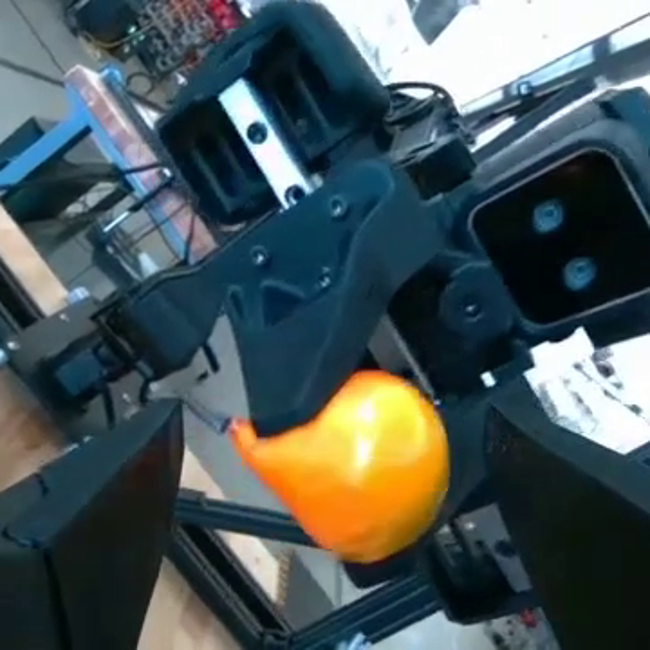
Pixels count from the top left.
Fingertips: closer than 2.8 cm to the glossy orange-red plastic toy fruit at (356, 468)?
yes
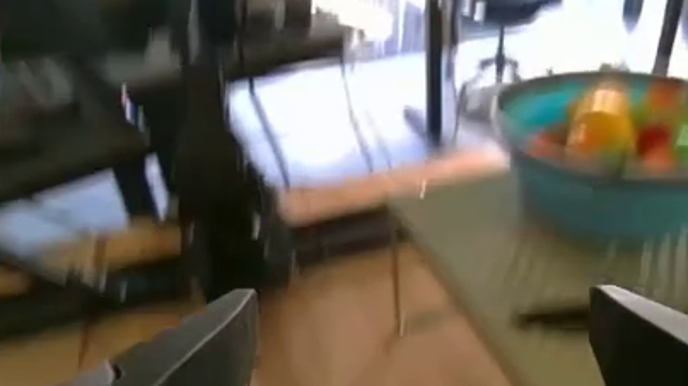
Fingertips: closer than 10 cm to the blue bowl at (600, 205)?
no
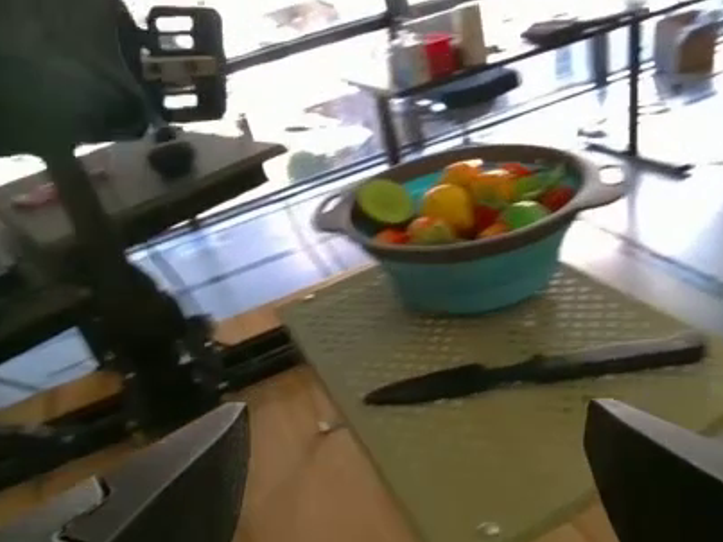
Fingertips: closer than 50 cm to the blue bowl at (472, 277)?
yes
